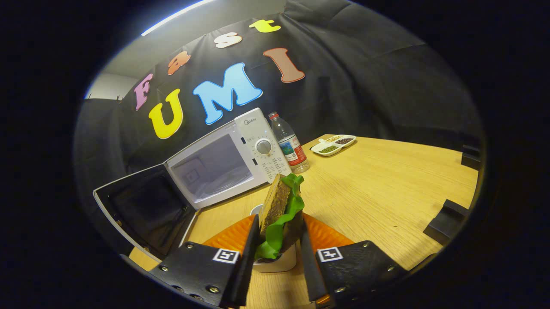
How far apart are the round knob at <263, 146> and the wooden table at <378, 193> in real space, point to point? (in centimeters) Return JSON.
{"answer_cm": 29.9}
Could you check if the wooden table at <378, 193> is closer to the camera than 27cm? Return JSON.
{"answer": true}
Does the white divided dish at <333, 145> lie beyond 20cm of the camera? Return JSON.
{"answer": true}
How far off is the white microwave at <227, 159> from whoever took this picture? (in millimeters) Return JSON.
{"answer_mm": 448}
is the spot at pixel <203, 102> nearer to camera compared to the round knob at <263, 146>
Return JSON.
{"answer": false}
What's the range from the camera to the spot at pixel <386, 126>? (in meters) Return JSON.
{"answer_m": 0.587}
